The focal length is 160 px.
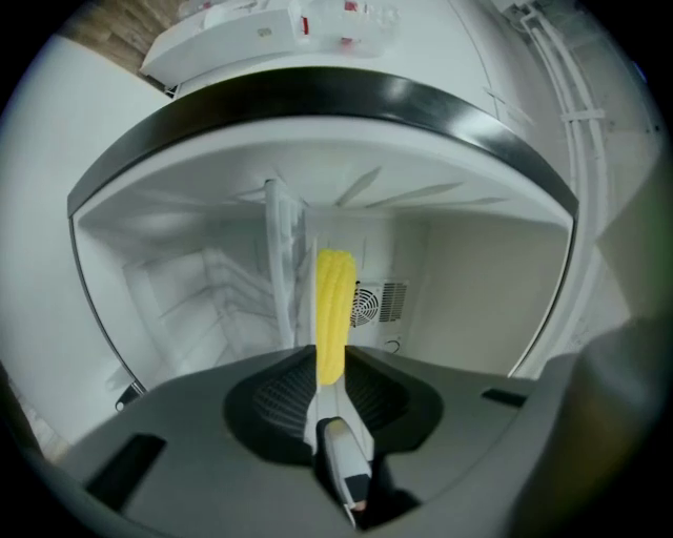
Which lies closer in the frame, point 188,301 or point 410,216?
point 188,301

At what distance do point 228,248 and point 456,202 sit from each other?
312 mm

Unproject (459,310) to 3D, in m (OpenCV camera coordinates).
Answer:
(0.188, 0.063, 0.202)

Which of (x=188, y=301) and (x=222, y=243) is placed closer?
(x=188, y=301)

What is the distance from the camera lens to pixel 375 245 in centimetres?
26.3

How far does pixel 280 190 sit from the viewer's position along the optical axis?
0.079 m

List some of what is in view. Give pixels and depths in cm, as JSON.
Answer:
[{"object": "corn", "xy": [333, 315], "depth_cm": 14.5}]

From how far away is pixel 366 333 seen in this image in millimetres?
322

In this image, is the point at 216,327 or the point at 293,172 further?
the point at 216,327

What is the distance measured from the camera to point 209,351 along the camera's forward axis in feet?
0.679

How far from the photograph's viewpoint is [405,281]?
289 millimetres

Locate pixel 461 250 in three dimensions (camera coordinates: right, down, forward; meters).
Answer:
(0.185, -0.028, 0.197)

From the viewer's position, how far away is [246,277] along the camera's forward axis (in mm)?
264

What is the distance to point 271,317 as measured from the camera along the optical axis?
0.295m

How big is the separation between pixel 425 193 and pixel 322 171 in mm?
68

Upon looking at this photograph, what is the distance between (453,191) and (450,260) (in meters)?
0.188

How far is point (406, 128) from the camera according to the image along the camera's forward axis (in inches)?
1.46

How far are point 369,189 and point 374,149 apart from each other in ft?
0.165
